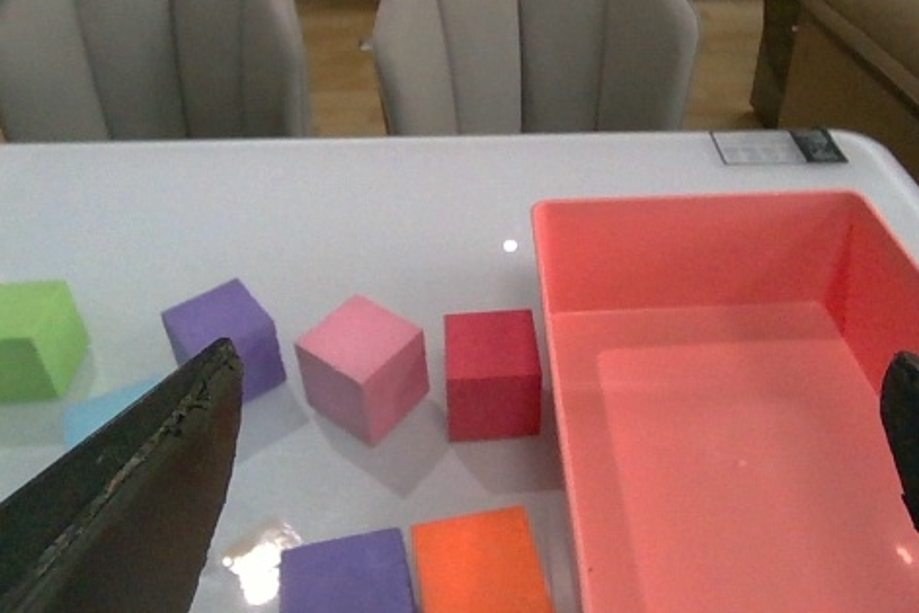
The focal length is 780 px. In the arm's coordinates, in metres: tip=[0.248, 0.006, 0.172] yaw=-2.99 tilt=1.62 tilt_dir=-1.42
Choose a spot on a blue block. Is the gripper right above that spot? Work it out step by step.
Blue block: pixel (348, 602)
Where the gripper would land: below the picture
Offset right in the picture: about -0.084 m
Offset up in the picture: about 0.154 m
Picture right, in the arm's axes = (cos(yaw), sin(yaw)) = (cos(-2.99), sin(-2.99)) = (-0.989, -0.151)
Picture up, in the arm's axes = (-sin(yaw), cos(yaw)) = (0.151, -0.989)
Move = offset right * picture right + offset up * picture up = -0.084 * (-0.989, -0.151) + 0.154 * (0.151, -0.989) = (0.106, -0.140) m
Goal = tip + move = (0.248, 0.006) + (0.106, -0.140) = (0.354, -0.134) m
Distance to move = sqrt(0.106^2 + (-0.140)^2) = 0.176 m
Lined up (within 0.02 m)? 0.176 >= 0.02, so no
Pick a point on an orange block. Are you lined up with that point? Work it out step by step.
Orange block: pixel (486, 600)
Where the gripper would land: below the picture
Offset right in the picture: about -0.020 m
Offset up in the picture: about 0.160 m
Picture right, in the arm's axes = (cos(yaw), sin(yaw)) = (cos(-2.99), sin(-2.99)) = (-0.989, -0.151)
Picture up, in the arm's axes = (-sin(yaw), cos(yaw)) = (0.151, -0.989)
Move = offset right * picture right + offset up * picture up = -0.020 * (-0.989, -0.151) + 0.160 * (0.151, -0.989) = (0.044, -0.155) m
Goal = tip + move = (0.248, 0.006) + (0.044, -0.155) = (0.292, -0.149) m
Distance to move = sqrt(0.044^2 + (-0.155)^2) = 0.161 m
Lined up (within 0.02 m)? 0.161 >= 0.02, so no
